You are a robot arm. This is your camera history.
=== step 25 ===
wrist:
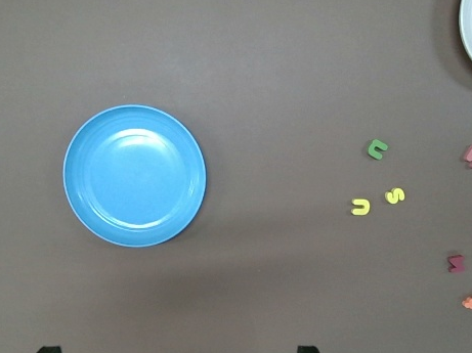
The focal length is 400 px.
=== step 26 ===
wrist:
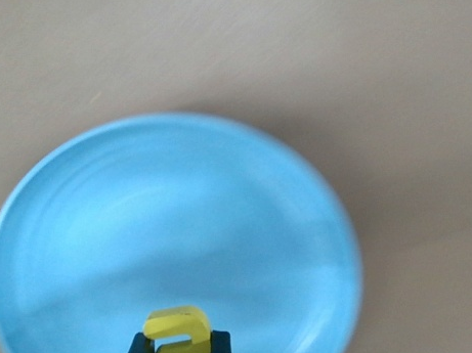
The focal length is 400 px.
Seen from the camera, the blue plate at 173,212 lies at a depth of 21.3 cm.
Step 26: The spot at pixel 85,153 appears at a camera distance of 19.3 cm.
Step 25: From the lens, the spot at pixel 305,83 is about 57.0 cm away.
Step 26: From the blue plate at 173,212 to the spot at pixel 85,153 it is 5.5 cm.
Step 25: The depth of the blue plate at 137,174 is 55.8 cm.
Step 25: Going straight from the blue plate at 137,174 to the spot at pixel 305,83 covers 26.9 cm.
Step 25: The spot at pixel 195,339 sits 59.5 cm from the camera.
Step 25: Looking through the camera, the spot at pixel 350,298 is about 60.7 cm away.
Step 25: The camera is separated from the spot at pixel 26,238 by 56.1 cm.
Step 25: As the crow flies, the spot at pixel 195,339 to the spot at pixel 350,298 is 24.7 cm.
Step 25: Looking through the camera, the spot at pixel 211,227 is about 58.0 cm away.
